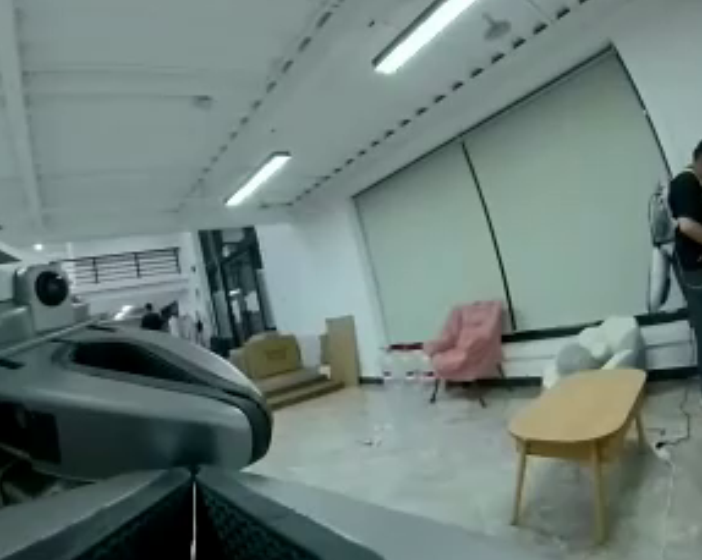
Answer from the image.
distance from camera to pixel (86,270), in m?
About 4.13 metres

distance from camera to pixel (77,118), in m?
About 2.07 metres

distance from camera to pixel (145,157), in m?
About 3.02 metres

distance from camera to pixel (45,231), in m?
About 3.22 metres

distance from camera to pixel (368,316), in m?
About 5.32 metres

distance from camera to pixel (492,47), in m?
About 3.21 metres

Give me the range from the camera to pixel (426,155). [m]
About 4.49 metres

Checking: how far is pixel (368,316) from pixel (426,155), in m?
About 2.21 metres

